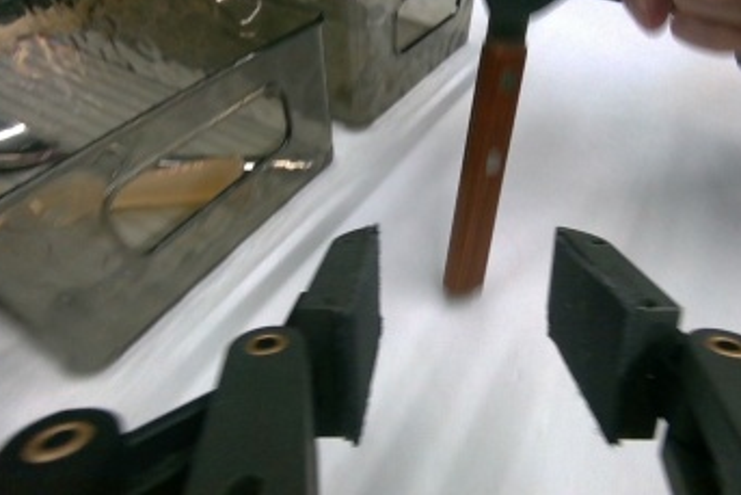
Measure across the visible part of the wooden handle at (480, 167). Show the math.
Physical size ≈ 1.3 cm
Endpoints: (463, 164), (501, 171)
Apparent size = √((501 − 463)² + (171 − 164)²) = 39 px
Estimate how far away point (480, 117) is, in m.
0.147
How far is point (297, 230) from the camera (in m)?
0.217
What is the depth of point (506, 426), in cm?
16.4
